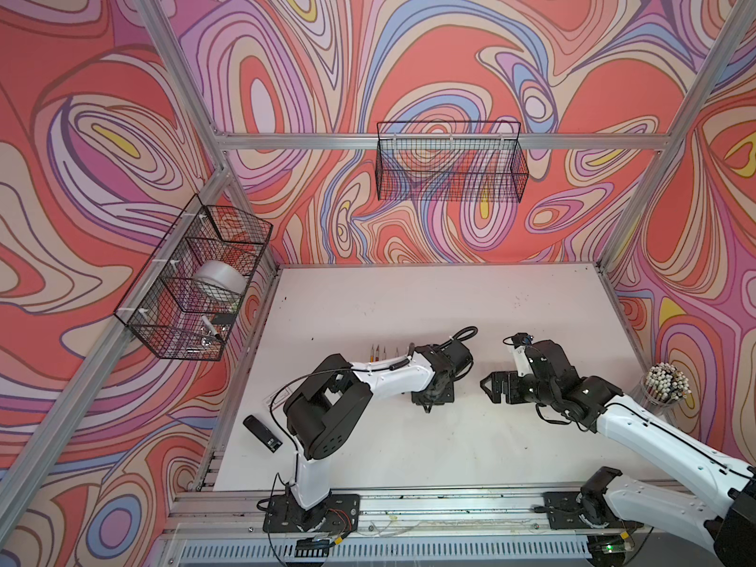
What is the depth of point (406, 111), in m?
0.881
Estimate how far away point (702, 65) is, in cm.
79.1
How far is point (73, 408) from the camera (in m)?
0.520
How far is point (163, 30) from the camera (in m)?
0.715
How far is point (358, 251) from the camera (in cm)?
122.0
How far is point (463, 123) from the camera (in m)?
0.910
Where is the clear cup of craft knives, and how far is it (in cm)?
(664, 384), 74.3 cm
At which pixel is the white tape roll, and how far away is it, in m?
(221, 280), 0.739 m
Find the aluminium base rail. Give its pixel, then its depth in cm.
(397, 529), 73.9 cm
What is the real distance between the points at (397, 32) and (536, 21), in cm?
30.0
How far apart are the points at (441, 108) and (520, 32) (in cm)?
22.9
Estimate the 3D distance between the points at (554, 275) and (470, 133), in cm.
56.1
